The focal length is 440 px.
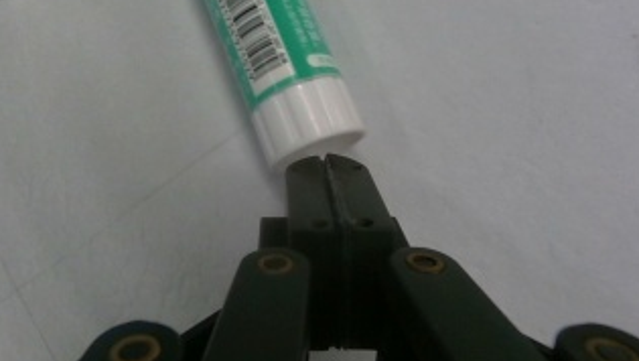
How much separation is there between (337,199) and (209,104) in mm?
60

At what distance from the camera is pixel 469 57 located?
0.127m

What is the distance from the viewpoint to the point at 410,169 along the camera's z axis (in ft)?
0.402

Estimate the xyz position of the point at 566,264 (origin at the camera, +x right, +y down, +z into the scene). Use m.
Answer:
(0.063, 0.021, 0.118)

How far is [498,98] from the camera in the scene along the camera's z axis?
125 millimetres

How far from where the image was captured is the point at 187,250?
120mm

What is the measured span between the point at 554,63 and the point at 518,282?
0.061 metres

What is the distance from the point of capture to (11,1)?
132mm

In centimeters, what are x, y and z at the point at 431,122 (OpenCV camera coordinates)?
(3.0, -1.6, 12.4)

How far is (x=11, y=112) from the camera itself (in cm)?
12.7

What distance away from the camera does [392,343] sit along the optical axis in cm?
7.3

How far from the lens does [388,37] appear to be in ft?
0.421

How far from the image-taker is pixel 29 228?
0.121m

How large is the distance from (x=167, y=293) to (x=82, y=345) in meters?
0.028

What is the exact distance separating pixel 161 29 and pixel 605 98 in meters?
0.128

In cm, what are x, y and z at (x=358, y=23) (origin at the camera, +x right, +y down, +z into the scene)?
(1.1, -4.6, 12.9)

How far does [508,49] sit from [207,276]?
0.105 m

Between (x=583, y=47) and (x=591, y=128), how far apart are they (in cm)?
2.3
